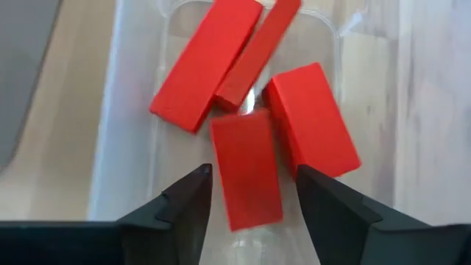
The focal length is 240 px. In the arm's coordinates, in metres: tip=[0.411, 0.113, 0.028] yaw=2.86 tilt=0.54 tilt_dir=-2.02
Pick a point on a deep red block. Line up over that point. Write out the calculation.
Deep red block: at (247, 173)
Going straight down, the gripper lands at: (255, 176)
Error right in the image ~ -0.005 m
Error up in the image ~ 0.002 m
Image right, in the arm's axes = (cos(yaw), sin(yaw)) = (cos(2.86), sin(2.86)) = (-0.961, 0.278)
Image up, in the arm's axes = (-sin(yaw), cos(yaw)) = (-0.278, -0.961)
Move = error right * image right + error up * image up = -0.005 * (-0.961, 0.278) + 0.002 * (-0.278, -0.961) = (0.004, -0.003) m
Target = tip + move = (0.411, 0.113) + (0.004, -0.003) = (0.415, 0.110) m
Distance to move = sqrt(0.004**2 + (-0.003)**2) = 0.005 m
Lined up before moving (within 0.02 m)? 0.005 < 0.02, so yes
